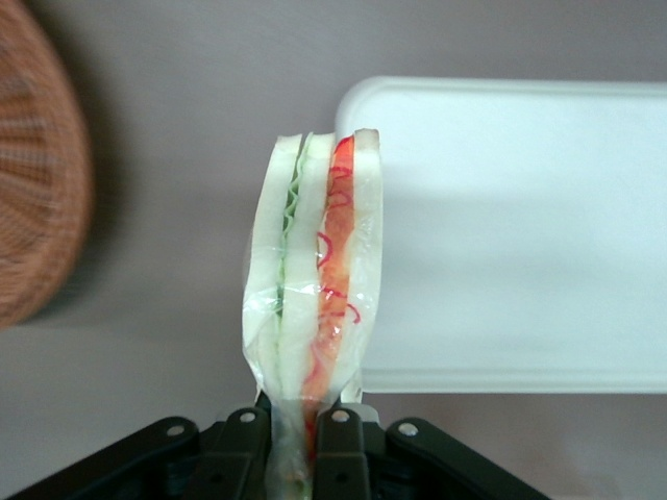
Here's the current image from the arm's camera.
**Question:** Quick one: depth of the spot at (203, 47)? Give it in cm. Leave out the unit.
**Answer:** 28.7

**Question:** Give the depth of the spot at (523, 355) relative to the camera. Give it in cm. Leave out the unit.
**Answer:** 37.2

**Question:** Is it more than 7.1 cm from the camera to the sandwich at pixel (314, 271)?
**Answer:** yes

**Question:** Distance between the spot at (203, 47) and the sandwich at pixel (314, 271) please
Give it in cm. Leave out the unit.
**Answer:** 23.3

**Question:** What's the z-distance of the spot at (129, 450) from the camera? Give it in cm. Leave out the unit.
**Answer:** 10.1

